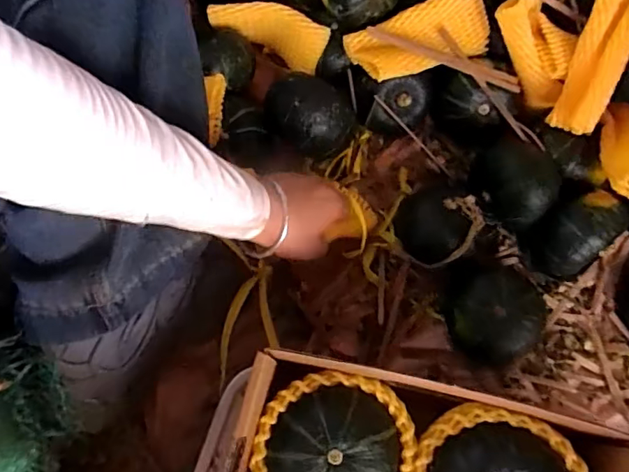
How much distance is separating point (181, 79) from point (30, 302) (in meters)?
0.209

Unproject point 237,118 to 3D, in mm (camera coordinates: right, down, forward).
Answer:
(-79, -121, 530)

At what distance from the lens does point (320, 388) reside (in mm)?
373

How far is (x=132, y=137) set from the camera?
30.8 centimetres

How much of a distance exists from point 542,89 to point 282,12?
0.276m

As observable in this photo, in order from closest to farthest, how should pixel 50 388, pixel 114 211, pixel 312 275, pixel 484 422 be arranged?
pixel 114 211, pixel 484 422, pixel 50 388, pixel 312 275

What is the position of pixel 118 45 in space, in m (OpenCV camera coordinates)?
(-0.134, -0.129, 0.349)

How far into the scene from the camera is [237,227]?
37.8 cm

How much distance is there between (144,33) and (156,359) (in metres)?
0.306

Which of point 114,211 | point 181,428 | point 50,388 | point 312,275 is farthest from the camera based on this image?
point 312,275

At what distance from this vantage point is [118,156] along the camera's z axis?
303mm

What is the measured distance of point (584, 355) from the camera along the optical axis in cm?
51.4

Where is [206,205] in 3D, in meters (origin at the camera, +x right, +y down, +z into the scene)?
(-0.073, -0.021, 0.350)

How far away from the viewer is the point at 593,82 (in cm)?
48.6

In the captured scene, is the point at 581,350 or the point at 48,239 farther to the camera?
the point at 581,350

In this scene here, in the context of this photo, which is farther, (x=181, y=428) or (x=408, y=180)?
(x=408, y=180)

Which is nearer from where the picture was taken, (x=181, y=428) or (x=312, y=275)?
(x=181, y=428)

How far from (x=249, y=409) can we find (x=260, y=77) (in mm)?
396

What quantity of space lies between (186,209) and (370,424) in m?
0.192

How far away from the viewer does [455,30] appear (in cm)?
54.2

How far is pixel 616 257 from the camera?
0.523 meters

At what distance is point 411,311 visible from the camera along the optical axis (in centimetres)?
53.0

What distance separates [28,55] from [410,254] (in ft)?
1.247
